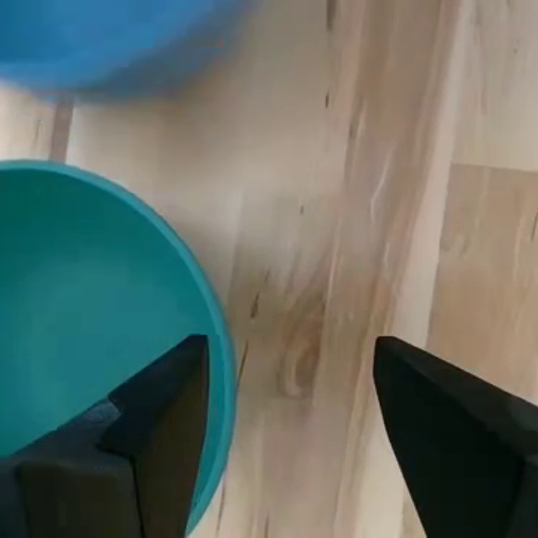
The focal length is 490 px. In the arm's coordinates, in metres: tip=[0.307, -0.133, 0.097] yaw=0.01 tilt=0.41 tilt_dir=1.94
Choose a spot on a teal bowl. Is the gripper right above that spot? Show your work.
Teal bowl: pixel (30, 289)
Going straight down, the gripper lands at: (312, 325)
Gap right in the picture ≈ -0.127 m
Gap up in the picture ≈ 0.016 m
Picture right, in the arm's axes = (cos(yaw), sin(yaw)) = (cos(0.01), sin(0.01)) = (1.000, 0.010)
Picture up, in the arm's axes = (-sin(yaw), cos(yaw)) = (-0.010, 1.000)
Move = gap right * picture right + gap up * picture up = -0.127 * (1.000, 0.010) + 0.016 * (-0.010, 1.000) = (-0.127, 0.015) m
New position = tip + move = (0.307, -0.133) + (-0.127, 0.015) = (0.180, -0.118) m
Length of the move = sqrt((-0.127)^2 + 0.015^2) = 0.128 m
Lined up (within 0.02 m)? 0.128 >= 0.02, so no
